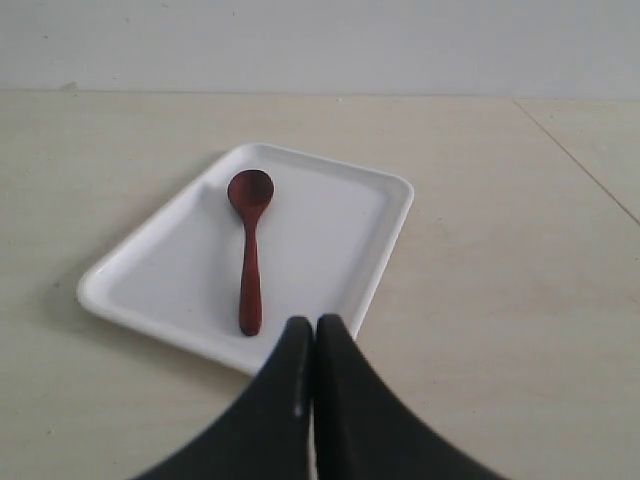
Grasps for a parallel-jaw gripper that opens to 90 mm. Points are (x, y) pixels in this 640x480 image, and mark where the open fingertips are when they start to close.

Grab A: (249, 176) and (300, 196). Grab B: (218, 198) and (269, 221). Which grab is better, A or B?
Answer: B

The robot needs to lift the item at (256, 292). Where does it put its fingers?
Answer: [[220, 228], [293, 195]]

